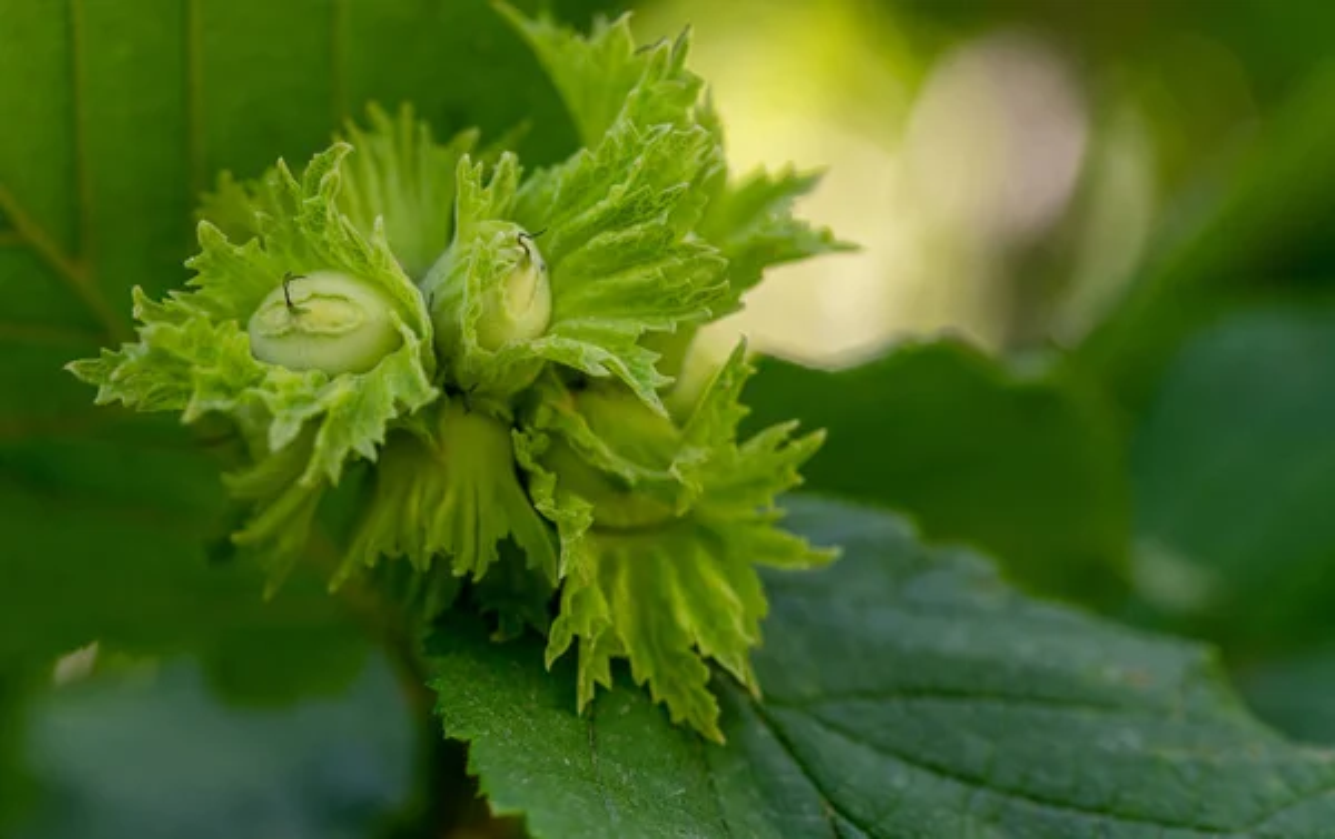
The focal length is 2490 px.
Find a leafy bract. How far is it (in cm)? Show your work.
Position in the image: (666, 539)
Opposite edges: (653, 415), (675, 717)
Size in the image = √((675 − 653)² + (717 − 415)²) = 303 px
Actual size ≈ 3.2 cm
Depth = focal length × actual size / size in the image = 2490 × 3.2 / 303 = 26.3 cm
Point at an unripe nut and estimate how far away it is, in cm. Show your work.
Position in the image: (323, 326)
Opposite edges: (248, 326), (394, 326)
Size in the image = 394 − 248 = 146 px
Actual size ≈ 1.5 cm
Depth = focal length × actual size / size in the image = 2490 × 1.5 / 146 = 25.6 cm
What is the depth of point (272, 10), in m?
0.30
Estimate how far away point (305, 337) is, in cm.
24.8
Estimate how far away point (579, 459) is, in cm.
26.1
